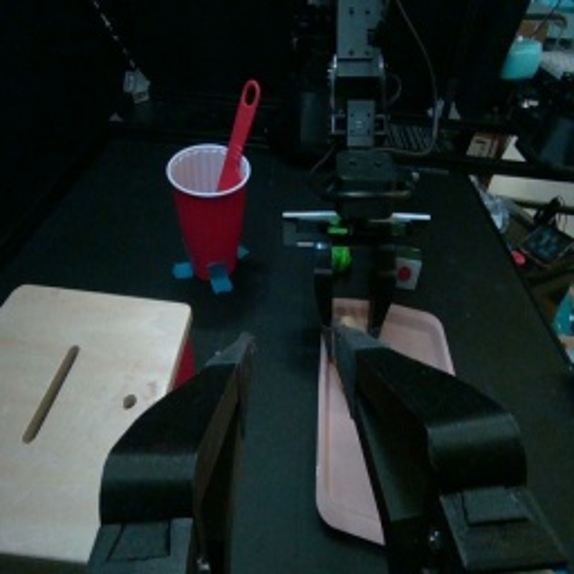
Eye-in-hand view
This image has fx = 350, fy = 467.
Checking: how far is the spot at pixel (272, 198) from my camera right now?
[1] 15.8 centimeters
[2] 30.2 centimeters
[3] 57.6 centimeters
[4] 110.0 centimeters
3
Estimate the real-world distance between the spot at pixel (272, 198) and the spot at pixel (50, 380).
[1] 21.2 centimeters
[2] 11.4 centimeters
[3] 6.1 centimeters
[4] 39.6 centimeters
4
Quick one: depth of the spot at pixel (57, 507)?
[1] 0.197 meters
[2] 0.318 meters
1
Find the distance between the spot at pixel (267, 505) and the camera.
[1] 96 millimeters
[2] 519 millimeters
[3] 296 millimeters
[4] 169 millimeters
3
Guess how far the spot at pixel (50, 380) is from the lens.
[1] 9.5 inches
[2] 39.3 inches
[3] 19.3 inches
1
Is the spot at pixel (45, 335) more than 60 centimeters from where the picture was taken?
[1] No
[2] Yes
1
